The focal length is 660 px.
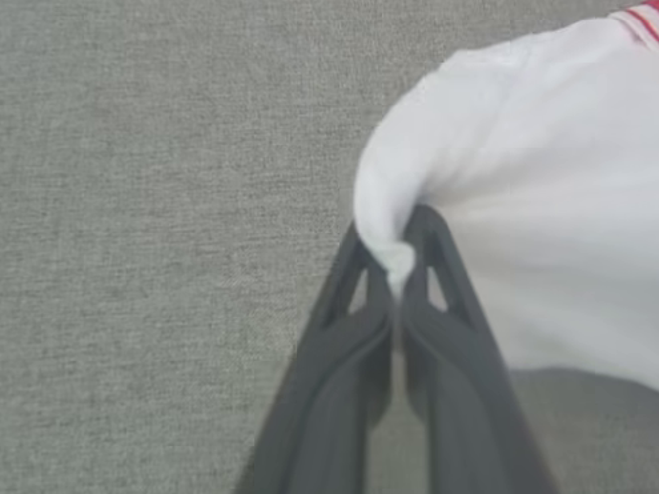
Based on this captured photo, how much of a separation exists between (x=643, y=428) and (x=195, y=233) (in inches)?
5.84

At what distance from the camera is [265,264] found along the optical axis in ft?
0.680

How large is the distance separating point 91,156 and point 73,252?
3.4 cm

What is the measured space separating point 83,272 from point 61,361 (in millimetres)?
27

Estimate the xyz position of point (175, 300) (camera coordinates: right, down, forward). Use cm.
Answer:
(-4.6, 1.5, 20.6)

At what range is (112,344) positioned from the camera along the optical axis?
8.01 inches

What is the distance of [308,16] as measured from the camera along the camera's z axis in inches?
9.58

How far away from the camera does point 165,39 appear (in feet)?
0.800

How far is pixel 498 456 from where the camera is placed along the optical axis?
0.209 feet

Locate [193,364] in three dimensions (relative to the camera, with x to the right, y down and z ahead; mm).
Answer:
(-39, 33, 199)

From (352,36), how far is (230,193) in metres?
0.076

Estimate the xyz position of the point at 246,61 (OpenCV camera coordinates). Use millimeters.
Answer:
(-30, -67, 236)

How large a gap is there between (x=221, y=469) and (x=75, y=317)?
0.063 meters

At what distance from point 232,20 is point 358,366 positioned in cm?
19.9

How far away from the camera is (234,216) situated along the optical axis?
0.214m

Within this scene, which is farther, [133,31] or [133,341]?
[133,31]

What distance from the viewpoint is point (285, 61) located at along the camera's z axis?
0.235 meters

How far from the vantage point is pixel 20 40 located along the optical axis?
0.815 feet

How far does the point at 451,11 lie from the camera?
0.786ft
